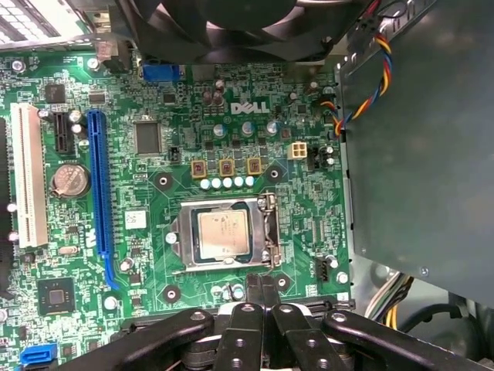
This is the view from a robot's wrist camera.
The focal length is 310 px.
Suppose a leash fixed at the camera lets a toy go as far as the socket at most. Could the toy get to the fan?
Yes.

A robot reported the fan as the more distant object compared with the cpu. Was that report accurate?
No.

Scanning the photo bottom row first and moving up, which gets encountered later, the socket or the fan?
The fan.

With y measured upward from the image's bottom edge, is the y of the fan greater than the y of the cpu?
Yes.

